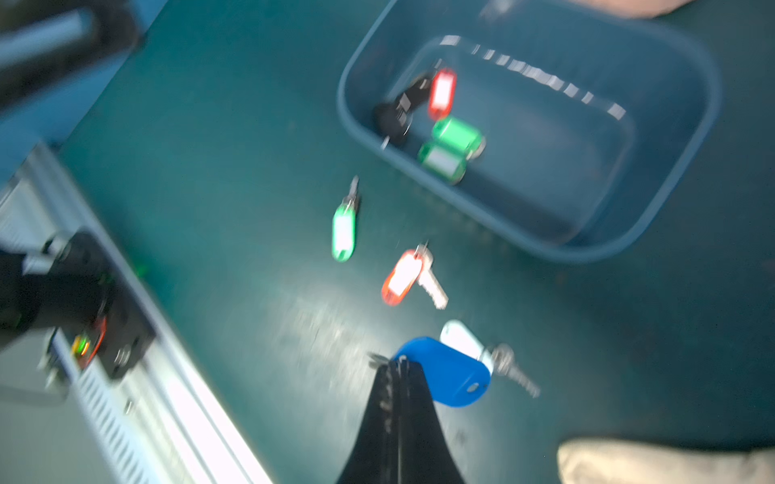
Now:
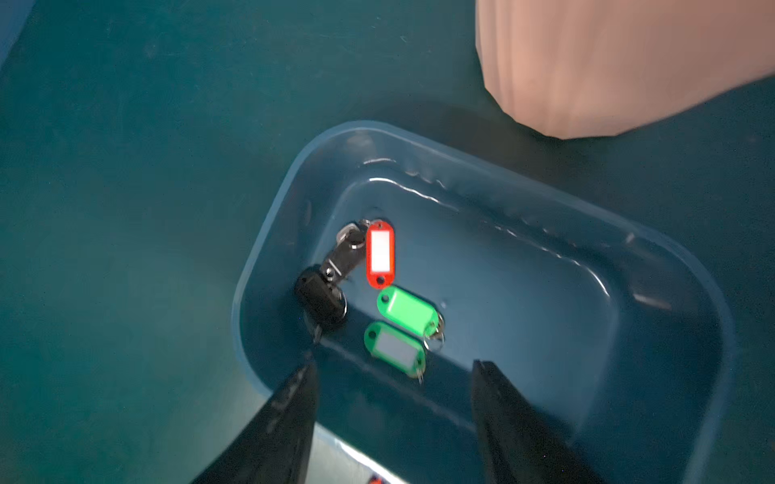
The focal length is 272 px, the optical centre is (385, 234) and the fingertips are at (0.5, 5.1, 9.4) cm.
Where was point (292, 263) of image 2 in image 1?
[375, 86]
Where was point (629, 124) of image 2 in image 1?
out of view
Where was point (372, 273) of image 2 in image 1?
[433, 107]
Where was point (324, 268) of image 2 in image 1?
[395, 104]
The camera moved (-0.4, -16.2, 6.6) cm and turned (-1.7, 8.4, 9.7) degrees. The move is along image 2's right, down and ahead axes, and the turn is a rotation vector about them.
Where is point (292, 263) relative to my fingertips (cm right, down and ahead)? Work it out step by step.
Same point in image 1: (375, 86)
Lens distortion: small, but non-square pixels can throw off triangulation
Depth ≈ 19.9 cm
Right of the camera = (x - centre x) * depth / focal length = (292 - 385) * 19.9 / 272 = -6.8 cm
Down from the camera = (y - centre y) * depth / focal length = (263 - 234) * 19.9 / 272 = 2.1 cm
Offset = (right, down, depth) - fingertips = (-6.8, 2.1, 19.9) - (0.5, 5.1, 9.4) = (-7.3, -3.0, 10.5) cm
Between the fingers? no
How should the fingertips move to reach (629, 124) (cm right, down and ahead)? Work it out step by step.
Same point in image 1: out of view, so can't triangulate
Depth ≈ 16.3 cm
Right of the camera ≈ 14.7 cm
Down from the camera ≈ -6.2 cm
Offset = (right, down, depth) - fingertips = (14.7, -6.2, 16.3) - (0.5, 5.1, 9.4) = (14.2, -11.3, 6.9) cm
Between the fingers? no
